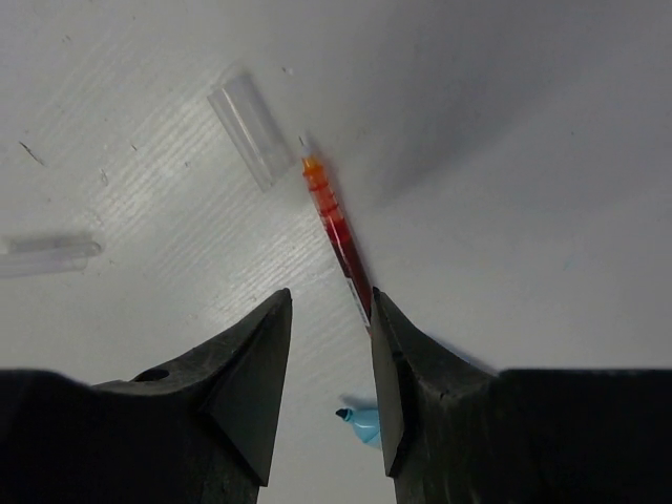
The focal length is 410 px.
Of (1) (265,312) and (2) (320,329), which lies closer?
(1) (265,312)

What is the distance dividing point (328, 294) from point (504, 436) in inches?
6.68

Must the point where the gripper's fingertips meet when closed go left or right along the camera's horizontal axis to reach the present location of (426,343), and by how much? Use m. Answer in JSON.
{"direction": "right", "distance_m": 0.024}

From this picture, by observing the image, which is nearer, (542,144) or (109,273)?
(542,144)

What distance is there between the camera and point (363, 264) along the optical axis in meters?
0.195

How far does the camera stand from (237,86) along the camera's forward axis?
0.157 metres

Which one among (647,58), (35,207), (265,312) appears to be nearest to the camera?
(265,312)

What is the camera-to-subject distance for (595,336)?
0.718 feet

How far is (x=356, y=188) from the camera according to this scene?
177mm

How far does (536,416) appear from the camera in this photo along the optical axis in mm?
32

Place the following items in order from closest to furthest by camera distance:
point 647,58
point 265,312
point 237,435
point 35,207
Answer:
point 237,435
point 265,312
point 647,58
point 35,207

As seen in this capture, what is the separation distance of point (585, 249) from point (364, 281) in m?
0.105

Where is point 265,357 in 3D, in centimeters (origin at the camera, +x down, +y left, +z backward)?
(2.8, 2.1, -10.8)

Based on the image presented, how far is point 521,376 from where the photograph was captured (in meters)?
0.034

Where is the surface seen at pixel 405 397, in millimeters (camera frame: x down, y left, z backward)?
(25, -10, -70)

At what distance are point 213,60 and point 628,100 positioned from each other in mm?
161

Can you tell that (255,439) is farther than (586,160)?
No

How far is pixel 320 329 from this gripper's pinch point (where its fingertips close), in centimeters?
6.9

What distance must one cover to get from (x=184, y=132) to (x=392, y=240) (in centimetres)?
9.9

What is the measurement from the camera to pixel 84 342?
21.7 centimetres

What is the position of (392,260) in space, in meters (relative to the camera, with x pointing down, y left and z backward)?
(0.005, -0.022, -0.194)

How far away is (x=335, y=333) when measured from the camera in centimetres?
21.5

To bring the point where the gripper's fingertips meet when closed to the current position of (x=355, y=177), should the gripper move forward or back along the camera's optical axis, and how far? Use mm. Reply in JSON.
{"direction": "forward", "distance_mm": 26}

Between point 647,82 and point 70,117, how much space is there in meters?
0.225

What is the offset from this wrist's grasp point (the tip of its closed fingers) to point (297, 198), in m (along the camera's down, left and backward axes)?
(-0.041, 0.015, -0.030)

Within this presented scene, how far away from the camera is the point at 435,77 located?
156mm

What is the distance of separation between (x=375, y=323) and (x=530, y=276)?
0.346 feet
